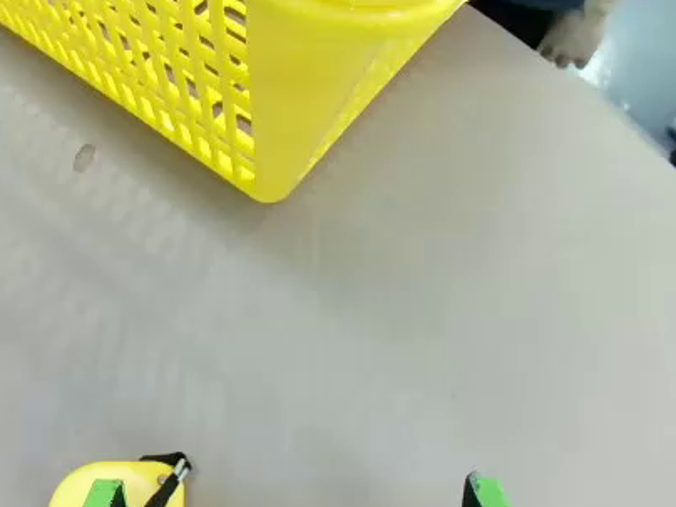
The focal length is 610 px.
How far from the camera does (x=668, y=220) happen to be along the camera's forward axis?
343 millimetres

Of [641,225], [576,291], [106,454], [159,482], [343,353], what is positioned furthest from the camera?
[641,225]

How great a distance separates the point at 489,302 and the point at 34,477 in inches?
9.15

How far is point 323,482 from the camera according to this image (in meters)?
0.26

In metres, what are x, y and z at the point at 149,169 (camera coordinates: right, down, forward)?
(-0.093, -0.043, 0.292)

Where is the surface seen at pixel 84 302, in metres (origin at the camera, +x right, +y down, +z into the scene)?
(-0.117, 0.021, 0.263)

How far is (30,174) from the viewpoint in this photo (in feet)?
0.92

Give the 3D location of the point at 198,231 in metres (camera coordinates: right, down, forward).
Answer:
(-0.066, -0.011, 0.285)

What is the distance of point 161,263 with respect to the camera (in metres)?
0.28

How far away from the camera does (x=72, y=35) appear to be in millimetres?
239

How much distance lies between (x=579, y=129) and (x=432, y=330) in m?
0.17

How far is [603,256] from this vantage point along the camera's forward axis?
323 millimetres

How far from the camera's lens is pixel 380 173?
313 millimetres

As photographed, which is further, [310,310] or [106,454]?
[310,310]

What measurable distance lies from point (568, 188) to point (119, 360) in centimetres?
25.7

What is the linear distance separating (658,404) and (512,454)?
9.8 centimetres

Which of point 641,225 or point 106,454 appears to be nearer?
point 106,454

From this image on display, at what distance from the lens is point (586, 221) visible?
32.8cm

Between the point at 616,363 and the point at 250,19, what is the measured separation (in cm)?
26.1

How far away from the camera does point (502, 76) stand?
0.35m

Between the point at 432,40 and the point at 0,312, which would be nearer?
the point at 0,312

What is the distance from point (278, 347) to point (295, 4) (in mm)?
185

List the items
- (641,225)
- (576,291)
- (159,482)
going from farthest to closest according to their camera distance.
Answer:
(641,225), (576,291), (159,482)
